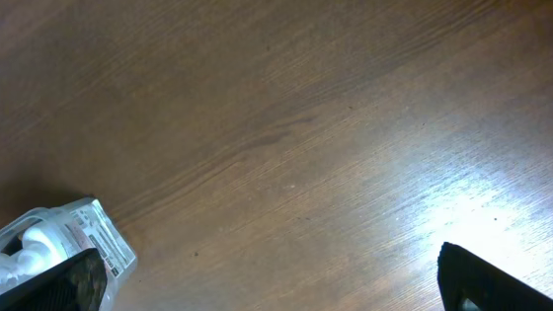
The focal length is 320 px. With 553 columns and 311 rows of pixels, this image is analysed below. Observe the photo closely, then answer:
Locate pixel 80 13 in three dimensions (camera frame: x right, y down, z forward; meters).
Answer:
(-0.240, -0.174, 0.373)

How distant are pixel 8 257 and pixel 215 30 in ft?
1.073

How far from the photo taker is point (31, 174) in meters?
0.403

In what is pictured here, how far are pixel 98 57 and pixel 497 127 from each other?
485 mm

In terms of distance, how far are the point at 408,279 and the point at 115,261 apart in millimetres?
360

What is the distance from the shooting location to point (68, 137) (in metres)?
0.395

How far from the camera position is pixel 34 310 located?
6.0cm

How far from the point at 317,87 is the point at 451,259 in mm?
312

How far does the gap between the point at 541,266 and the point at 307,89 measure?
359 mm

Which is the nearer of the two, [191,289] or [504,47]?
[504,47]

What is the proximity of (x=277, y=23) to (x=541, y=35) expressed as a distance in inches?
11.60

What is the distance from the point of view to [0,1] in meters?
0.372

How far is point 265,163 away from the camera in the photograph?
1.297 feet

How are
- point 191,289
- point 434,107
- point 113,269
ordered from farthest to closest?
point 191,289 > point 434,107 > point 113,269

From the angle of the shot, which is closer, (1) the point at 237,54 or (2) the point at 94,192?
(1) the point at 237,54

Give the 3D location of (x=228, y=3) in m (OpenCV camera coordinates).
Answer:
(-0.057, -0.179, 0.369)

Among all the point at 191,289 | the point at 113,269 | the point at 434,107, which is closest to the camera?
the point at 113,269

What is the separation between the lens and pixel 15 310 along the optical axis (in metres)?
0.058

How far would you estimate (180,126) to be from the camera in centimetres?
39.0

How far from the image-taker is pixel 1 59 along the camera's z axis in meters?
0.382

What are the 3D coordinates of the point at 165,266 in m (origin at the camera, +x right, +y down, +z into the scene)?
(-0.147, 0.146, 0.418)

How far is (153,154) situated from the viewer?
39.6cm

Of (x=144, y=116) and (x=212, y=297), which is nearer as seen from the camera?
(x=144, y=116)
